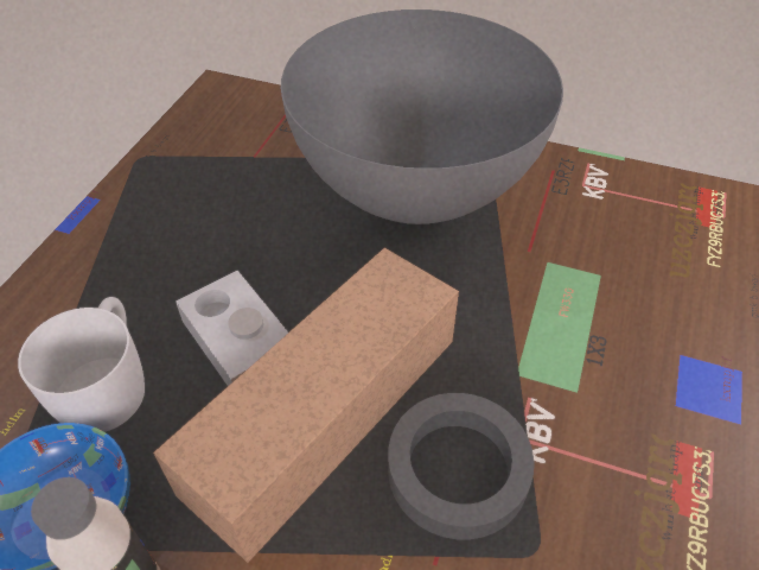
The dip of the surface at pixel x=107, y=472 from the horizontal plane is 36°.
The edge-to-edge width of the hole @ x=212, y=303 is 31 millimeters.
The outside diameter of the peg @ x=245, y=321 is 29 millimeters.
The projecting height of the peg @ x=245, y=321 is 6 millimeters.
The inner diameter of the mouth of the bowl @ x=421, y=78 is 256 millimeters.
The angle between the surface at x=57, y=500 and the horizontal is 0°.
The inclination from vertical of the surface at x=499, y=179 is 13°.
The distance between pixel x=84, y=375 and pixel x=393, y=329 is 268 millimeters.
